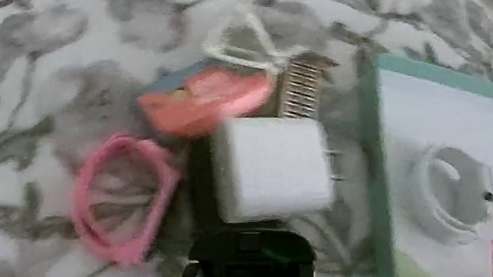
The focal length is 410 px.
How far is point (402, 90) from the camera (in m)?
0.261
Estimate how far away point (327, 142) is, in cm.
24.0
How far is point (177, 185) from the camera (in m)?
0.206
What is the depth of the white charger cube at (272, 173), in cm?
16.8
